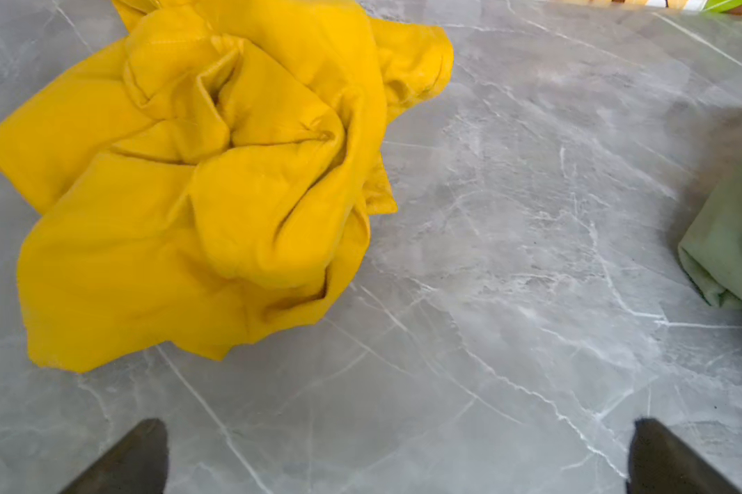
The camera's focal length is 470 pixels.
Taken left-right from the claw, the cloth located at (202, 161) is located 0.079m to the left.
